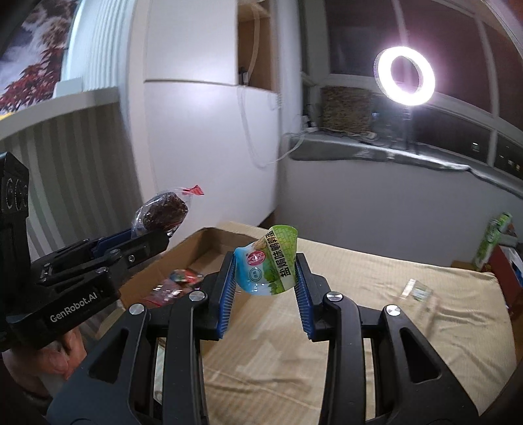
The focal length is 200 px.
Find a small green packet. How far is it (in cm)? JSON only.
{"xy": [264, 270], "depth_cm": 9.7}
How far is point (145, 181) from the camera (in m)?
0.320
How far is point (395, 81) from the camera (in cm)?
55.5
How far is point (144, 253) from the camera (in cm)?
11.3
